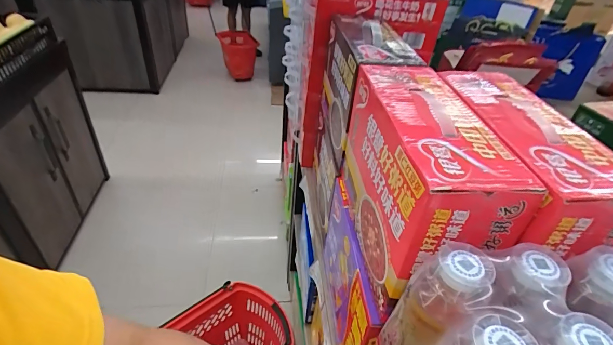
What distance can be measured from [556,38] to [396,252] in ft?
5.228

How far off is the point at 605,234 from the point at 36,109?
205.7cm

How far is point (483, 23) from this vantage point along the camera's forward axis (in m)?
1.447

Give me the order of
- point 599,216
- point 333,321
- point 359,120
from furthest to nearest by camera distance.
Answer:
1. point 333,321
2. point 359,120
3. point 599,216

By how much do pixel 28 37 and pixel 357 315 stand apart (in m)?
1.977

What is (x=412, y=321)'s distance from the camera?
310 millimetres

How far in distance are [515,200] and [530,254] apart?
46 mm

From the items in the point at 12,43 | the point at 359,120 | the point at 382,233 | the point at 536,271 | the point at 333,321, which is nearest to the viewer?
the point at 536,271

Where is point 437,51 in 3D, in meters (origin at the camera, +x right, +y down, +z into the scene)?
(0.584, -0.542, 1.572)

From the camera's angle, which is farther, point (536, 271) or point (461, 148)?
point (461, 148)

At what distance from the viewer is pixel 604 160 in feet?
1.131

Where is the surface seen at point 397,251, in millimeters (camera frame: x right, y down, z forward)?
(93, 81, 362)

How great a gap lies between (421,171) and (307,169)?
0.706m

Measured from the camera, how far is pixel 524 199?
0.997 feet

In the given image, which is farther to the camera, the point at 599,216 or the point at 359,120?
the point at 359,120

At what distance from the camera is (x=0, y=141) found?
1569 mm

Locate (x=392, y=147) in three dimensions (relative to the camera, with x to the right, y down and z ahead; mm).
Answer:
(92, -26, 375)

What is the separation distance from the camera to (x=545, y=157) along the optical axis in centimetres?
34.2

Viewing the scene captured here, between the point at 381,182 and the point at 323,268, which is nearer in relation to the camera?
the point at 381,182

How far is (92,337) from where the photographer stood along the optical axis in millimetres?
268

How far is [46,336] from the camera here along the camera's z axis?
0.233 metres

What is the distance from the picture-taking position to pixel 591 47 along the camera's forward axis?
1.519 m

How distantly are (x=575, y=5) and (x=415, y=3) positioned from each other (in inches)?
71.22
